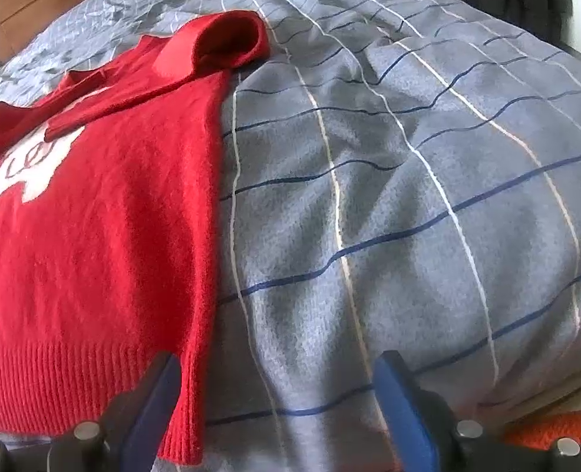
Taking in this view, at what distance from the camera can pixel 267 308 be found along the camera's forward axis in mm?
138

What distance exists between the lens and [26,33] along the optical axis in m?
1.386

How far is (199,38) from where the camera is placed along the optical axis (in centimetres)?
26.3

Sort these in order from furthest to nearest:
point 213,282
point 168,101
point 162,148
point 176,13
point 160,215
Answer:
point 176,13 > point 168,101 > point 162,148 > point 160,215 > point 213,282

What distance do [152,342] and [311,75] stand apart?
21.1 centimetres

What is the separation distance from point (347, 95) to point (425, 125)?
54mm

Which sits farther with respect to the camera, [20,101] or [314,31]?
[20,101]

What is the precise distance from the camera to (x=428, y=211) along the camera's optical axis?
138 mm

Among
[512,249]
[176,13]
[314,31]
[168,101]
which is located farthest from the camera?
[176,13]

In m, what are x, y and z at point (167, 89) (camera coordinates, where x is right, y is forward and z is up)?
(-0.106, 0.287, 0.130)

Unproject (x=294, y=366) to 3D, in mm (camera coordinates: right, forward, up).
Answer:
(2, 128, -48)

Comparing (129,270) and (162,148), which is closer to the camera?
(129,270)

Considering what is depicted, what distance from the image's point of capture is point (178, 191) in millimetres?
179

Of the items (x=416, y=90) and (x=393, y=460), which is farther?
(x=416, y=90)

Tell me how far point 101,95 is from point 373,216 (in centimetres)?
33.0

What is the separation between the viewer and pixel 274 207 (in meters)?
0.161

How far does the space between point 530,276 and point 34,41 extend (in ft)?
6.654

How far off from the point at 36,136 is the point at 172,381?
0.342 meters

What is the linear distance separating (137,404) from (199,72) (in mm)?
279

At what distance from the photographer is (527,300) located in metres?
0.114

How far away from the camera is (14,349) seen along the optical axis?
14.1 centimetres

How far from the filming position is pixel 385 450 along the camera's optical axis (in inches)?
4.72

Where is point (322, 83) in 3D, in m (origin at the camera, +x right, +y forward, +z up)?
(0.022, 0.236, 0.106)
